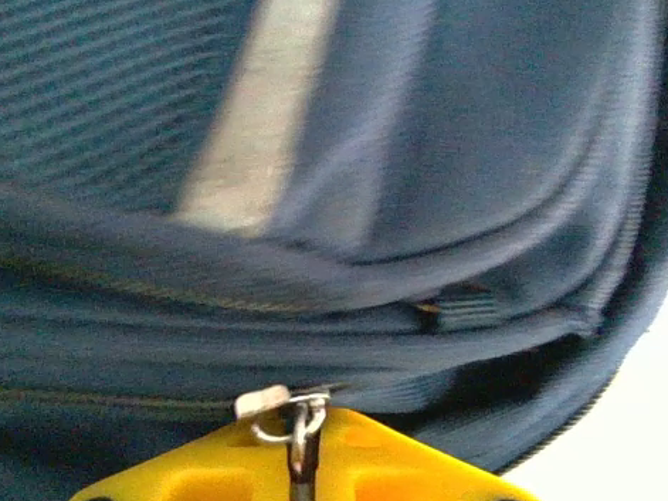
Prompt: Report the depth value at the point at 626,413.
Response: 19.6 cm

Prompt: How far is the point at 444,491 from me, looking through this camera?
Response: 7.1 cm

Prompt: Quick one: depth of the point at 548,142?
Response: 8.3 cm

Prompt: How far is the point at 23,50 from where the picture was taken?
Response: 6.1 cm

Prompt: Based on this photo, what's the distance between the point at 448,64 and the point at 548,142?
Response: 1.8 cm

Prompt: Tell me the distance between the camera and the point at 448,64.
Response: 8.2 cm

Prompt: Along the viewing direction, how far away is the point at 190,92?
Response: 6.7 cm

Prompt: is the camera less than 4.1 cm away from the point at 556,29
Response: no

